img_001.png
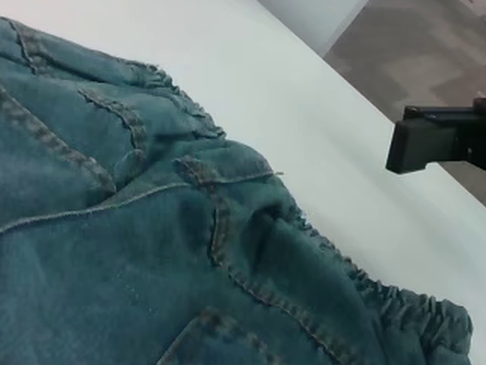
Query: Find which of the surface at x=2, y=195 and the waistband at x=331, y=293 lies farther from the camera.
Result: the waistband at x=331, y=293
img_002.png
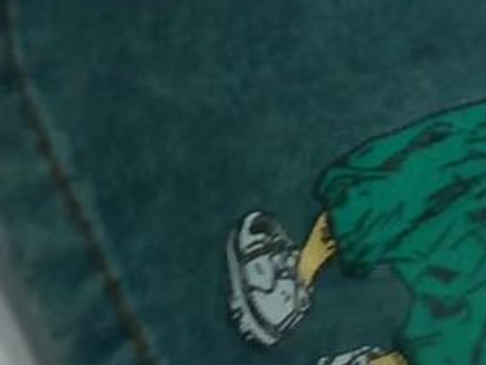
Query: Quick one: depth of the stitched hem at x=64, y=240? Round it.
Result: roughly 18 cm
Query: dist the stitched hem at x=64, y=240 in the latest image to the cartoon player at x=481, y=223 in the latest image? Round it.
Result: roughly 10 cm
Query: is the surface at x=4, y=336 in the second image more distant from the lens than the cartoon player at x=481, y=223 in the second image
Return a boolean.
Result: false
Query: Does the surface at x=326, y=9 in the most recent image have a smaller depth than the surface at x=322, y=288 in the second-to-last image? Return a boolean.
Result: true
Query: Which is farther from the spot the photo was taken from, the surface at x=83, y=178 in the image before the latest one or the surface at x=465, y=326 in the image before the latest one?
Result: the surface at x=465, y=326 in the image before the latest one
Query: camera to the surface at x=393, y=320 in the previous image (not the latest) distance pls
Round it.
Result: roughly 44 cm
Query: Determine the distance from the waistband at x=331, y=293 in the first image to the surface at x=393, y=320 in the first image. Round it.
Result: roughly 3 cm
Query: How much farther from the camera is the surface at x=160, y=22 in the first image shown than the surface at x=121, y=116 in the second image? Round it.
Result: 42 cm
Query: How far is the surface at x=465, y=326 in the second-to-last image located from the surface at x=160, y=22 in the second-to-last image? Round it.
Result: roughly 30 cm
